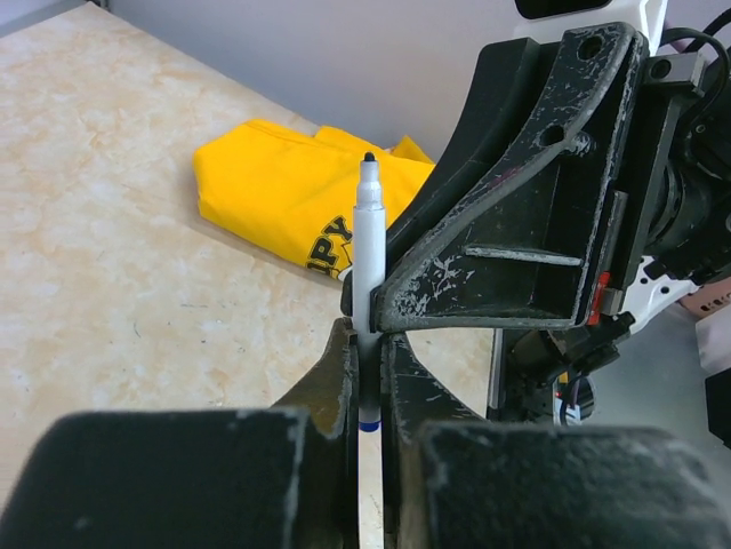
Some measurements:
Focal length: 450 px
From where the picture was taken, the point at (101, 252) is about four hundred twenty-six millimetres away.
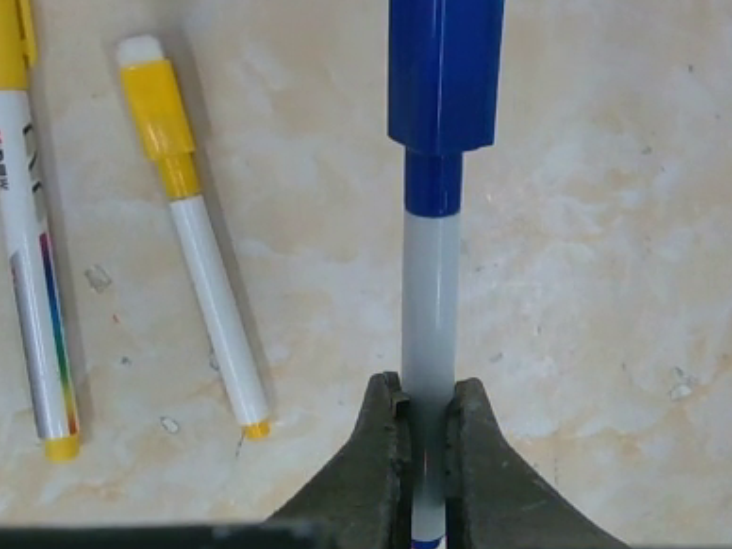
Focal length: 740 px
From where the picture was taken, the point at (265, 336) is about two hundred twenty-two millimetres away.
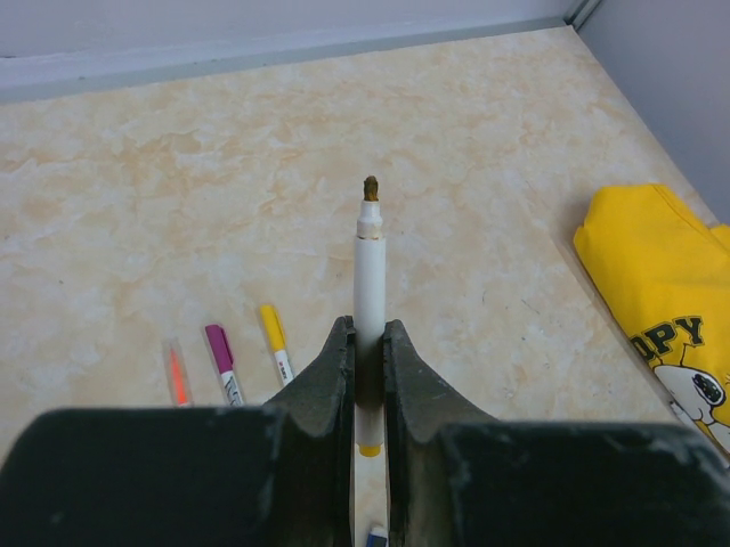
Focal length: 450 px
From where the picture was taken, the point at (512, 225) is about five hundred fourteen millimetres away.
